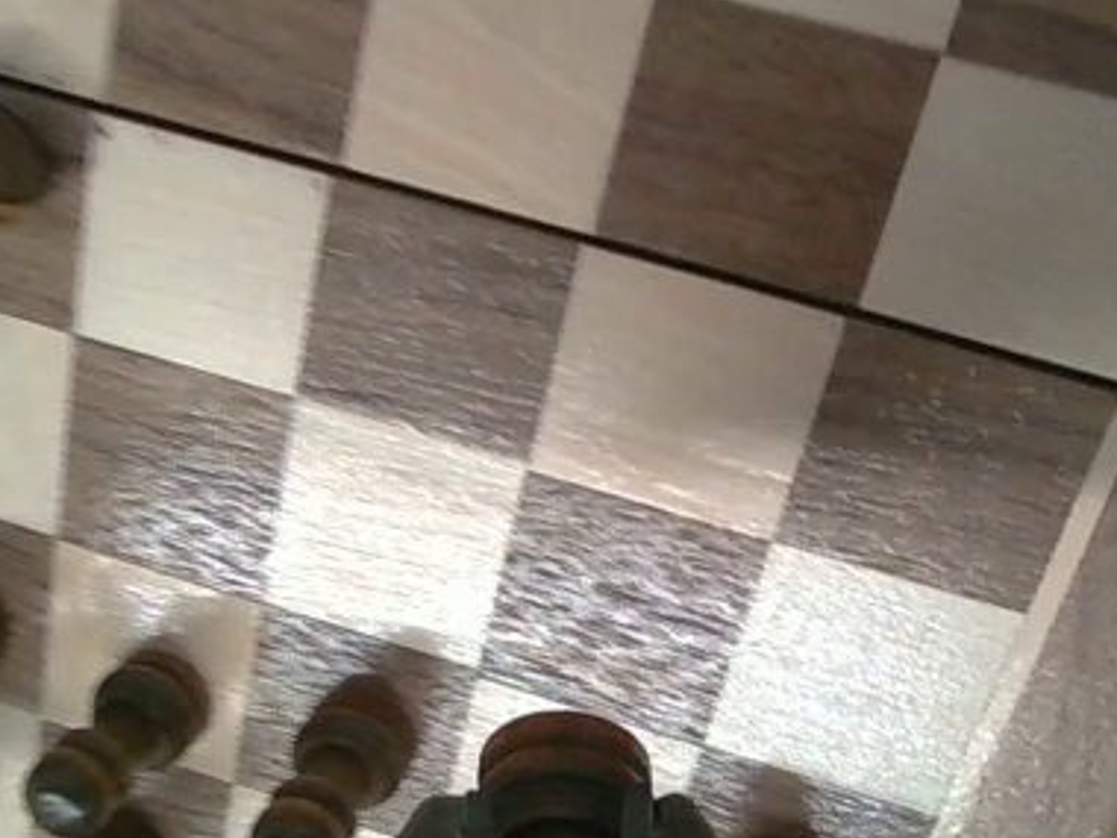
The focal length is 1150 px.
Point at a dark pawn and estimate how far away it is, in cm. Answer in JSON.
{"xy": [354, 748], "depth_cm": 14.7}
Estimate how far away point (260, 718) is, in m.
0.160
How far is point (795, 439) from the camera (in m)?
0.133
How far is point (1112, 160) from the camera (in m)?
0.118
